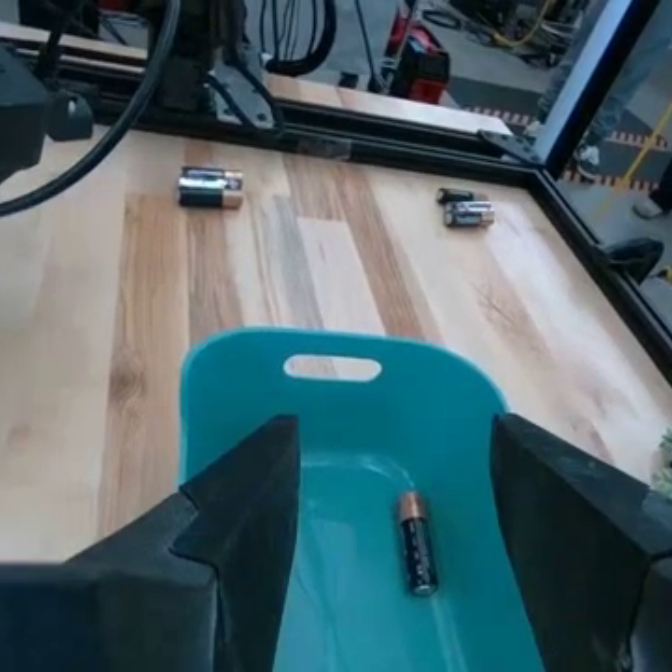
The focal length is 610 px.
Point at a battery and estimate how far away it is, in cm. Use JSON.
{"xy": [411, 506], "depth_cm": 30.2}
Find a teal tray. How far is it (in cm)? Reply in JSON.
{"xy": [394, 430], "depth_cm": 31.6}
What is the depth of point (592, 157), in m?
3.081
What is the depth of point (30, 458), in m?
0.283
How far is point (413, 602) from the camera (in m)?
0.279
